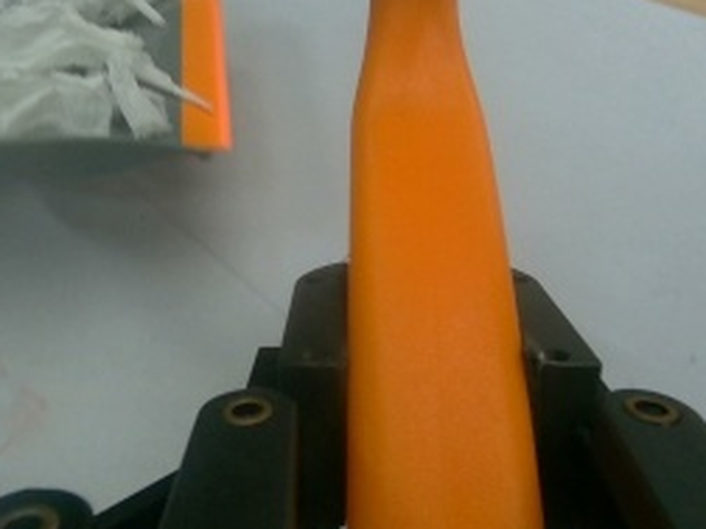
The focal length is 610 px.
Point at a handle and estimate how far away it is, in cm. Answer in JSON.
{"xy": [444, 491], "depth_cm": 7.0}
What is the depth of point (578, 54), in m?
0.34
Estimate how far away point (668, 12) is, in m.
0.36
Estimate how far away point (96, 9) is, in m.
0.26
